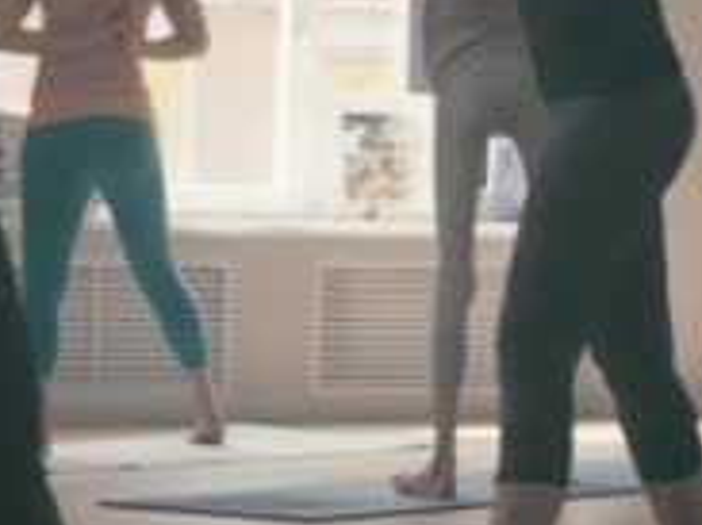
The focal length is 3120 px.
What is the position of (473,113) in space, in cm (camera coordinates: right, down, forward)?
(22, -27, 571)

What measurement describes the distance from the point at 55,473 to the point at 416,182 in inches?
94.2

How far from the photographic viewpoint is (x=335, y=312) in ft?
27.5

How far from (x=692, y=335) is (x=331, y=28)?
4618 mm

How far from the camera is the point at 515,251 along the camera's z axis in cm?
327

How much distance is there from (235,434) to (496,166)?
186 cm

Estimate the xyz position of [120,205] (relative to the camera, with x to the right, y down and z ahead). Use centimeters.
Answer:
(-48, -12, 645)

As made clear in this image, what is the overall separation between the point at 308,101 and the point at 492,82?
2.70 meters

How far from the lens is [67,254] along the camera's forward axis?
6189 millimetres

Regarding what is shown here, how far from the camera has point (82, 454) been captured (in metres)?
6.83

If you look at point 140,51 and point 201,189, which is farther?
point 201,189

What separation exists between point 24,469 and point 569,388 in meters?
1.51

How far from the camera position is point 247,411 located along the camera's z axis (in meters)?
8.25

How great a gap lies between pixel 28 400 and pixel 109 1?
452cm

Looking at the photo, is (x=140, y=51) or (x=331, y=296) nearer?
(x=140, y=51)

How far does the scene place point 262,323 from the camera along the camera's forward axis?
833 centimetres

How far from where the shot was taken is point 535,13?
3276 millimetres

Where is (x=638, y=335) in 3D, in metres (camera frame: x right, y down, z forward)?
(0.32, 0.08, 3.52)

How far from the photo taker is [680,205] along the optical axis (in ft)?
11.5

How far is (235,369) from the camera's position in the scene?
27.2 feet
